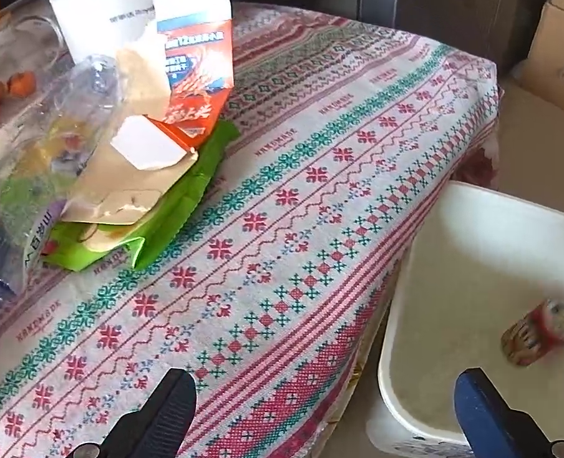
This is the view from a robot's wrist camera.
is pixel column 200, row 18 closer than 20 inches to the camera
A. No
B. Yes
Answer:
B. Yes
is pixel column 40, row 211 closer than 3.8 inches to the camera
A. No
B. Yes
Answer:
A. No
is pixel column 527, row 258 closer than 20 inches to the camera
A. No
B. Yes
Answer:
B. Yes
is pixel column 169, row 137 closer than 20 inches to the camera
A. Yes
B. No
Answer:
A. Yes
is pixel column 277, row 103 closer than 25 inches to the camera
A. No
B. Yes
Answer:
B. Yes
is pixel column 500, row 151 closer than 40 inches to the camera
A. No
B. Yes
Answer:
B. Yes
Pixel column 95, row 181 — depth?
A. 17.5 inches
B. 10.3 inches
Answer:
B. 10.3 inches
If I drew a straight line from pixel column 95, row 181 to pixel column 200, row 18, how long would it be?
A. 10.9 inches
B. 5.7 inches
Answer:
B. 5.7 inches
